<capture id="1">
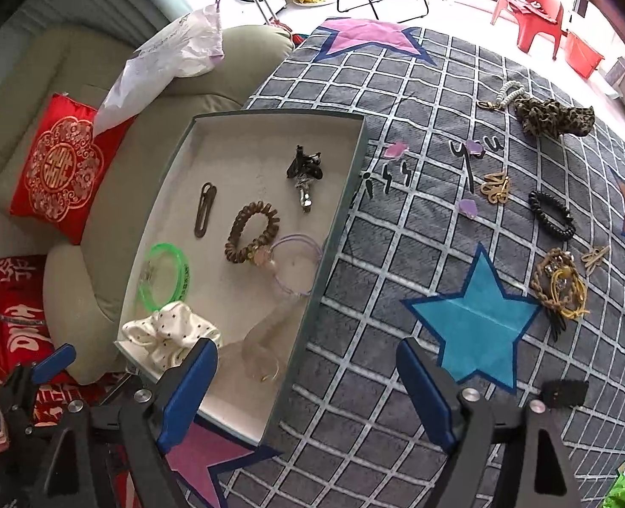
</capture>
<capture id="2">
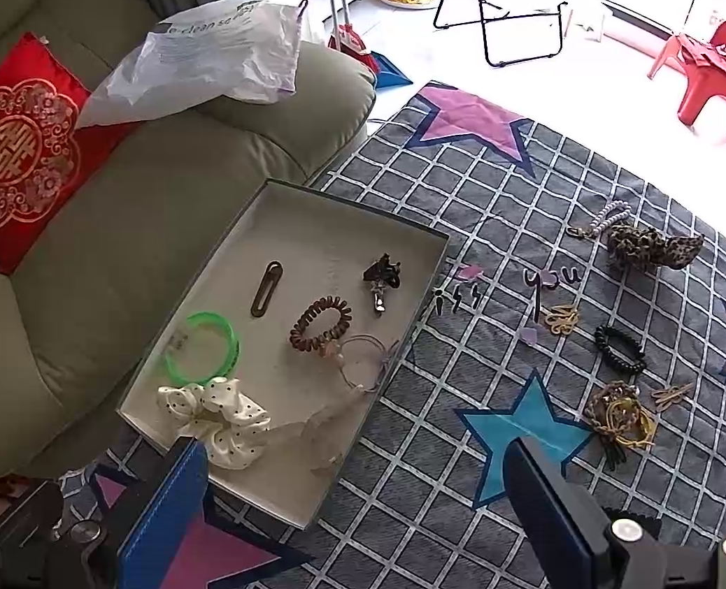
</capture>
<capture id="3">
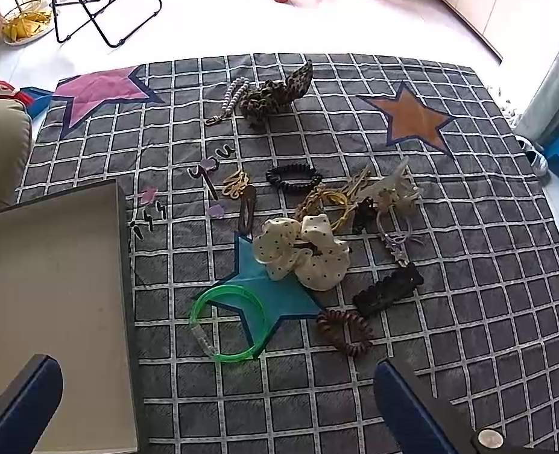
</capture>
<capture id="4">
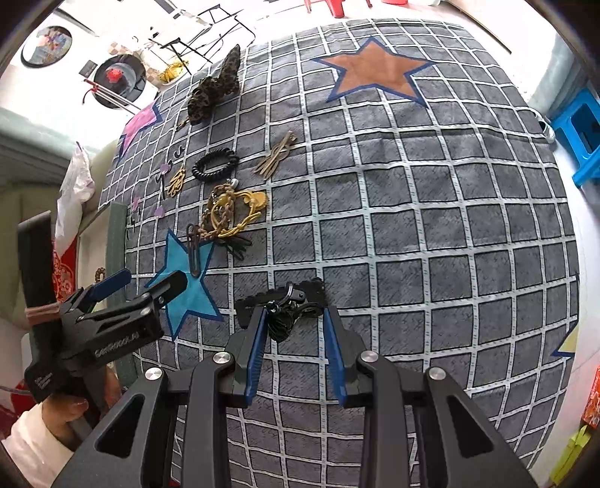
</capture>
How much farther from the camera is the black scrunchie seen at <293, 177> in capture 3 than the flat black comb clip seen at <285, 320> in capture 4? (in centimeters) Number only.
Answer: 32.7
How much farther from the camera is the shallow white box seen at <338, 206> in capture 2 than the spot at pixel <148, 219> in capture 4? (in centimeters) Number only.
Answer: 16.0
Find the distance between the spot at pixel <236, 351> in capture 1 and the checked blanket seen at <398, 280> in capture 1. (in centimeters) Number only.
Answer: 15.4
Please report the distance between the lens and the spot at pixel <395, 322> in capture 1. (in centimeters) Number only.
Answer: 19.8
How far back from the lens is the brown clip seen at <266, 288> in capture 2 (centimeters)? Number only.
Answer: 42.6
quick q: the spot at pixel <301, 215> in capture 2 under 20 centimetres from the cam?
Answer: No
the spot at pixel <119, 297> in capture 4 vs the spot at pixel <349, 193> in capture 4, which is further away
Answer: spot at pixel <119, 297> in capture 4
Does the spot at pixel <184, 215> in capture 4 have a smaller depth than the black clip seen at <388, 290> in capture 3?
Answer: Yes
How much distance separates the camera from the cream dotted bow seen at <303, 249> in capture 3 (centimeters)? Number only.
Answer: 37.9
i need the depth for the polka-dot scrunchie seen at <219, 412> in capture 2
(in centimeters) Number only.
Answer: 34.7
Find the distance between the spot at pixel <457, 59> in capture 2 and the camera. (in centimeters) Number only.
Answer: 156.2
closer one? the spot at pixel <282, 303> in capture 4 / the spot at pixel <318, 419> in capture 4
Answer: spot at pixel <282, 303> in capture 4
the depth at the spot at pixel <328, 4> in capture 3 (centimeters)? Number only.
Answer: 178.6
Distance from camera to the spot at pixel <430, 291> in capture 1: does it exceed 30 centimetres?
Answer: No
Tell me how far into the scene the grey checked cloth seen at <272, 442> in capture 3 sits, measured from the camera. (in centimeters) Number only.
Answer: 30.4
